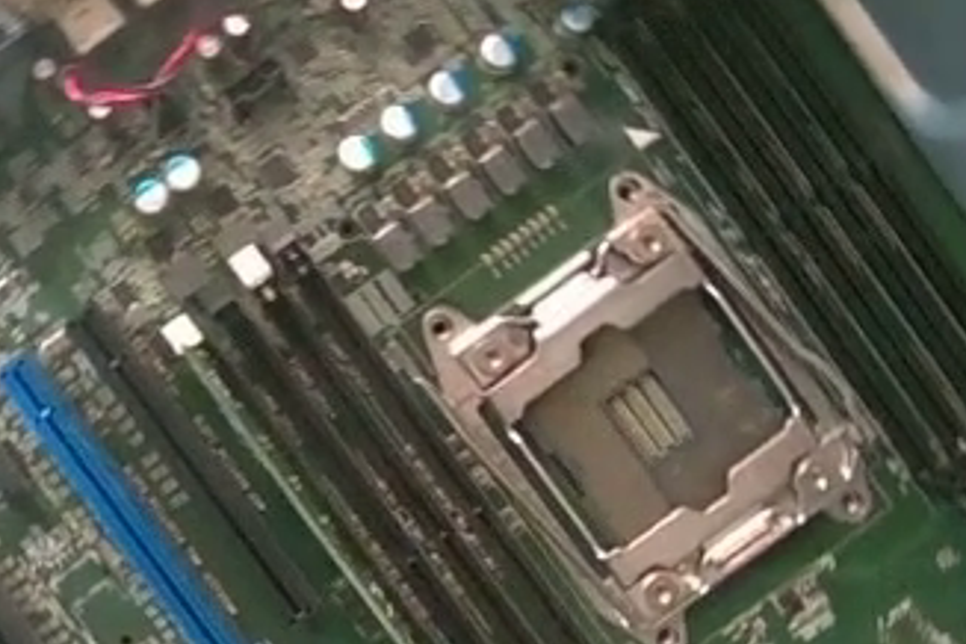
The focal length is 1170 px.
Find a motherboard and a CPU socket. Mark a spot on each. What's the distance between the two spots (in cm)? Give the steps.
Motherboard: pixel (512, 376), depth ≈ 27.8 cm
CPU socket: pixel (672, 423), depth ≈ 28.6 cm
Offset in the image plane ≈ 4.2 cm
Depth offset = 28.6 − 27.8 = 0.8 cm
Distance = √(offset in the image plane² + depth offset²) = √(4.2² + 0.8²) = 4.3 cm
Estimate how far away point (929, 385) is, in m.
0.284
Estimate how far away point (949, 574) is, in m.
0.289
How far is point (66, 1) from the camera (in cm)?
26.7
